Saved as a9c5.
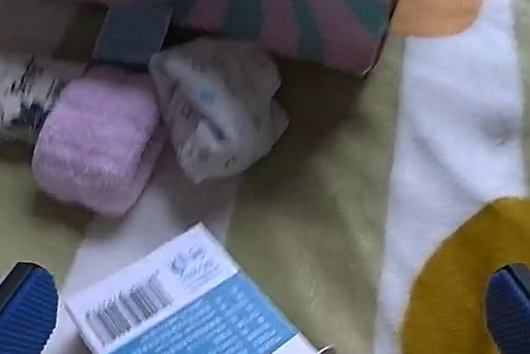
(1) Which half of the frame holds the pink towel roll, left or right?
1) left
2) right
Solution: 1)
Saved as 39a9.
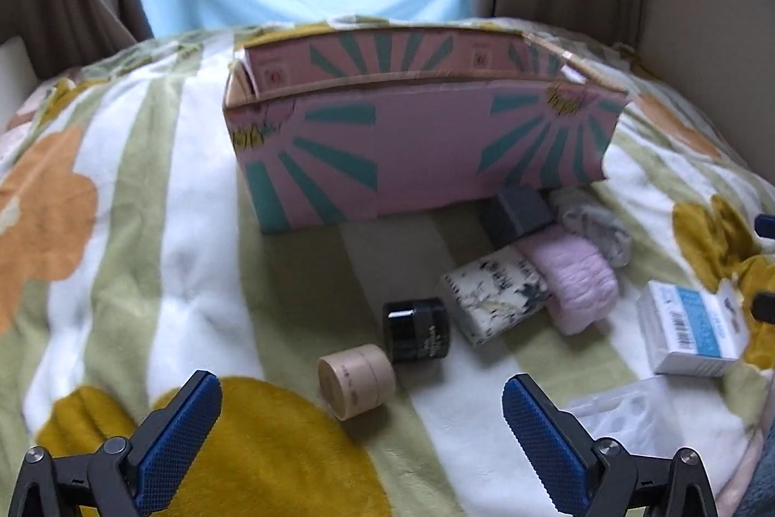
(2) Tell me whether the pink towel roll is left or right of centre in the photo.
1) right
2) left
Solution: 1)
